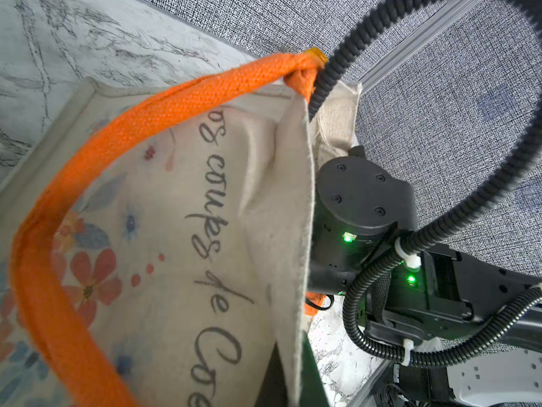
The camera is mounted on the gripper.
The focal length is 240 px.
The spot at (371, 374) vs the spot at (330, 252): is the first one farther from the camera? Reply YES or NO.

YES

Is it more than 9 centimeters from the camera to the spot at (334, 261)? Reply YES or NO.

YES

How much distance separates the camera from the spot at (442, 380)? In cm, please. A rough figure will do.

38 centimeters

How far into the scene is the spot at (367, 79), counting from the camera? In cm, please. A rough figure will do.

80 centimeters

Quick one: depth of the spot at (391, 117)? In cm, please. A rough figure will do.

75 centimeters

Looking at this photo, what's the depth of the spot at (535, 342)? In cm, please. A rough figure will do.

16 centimeters

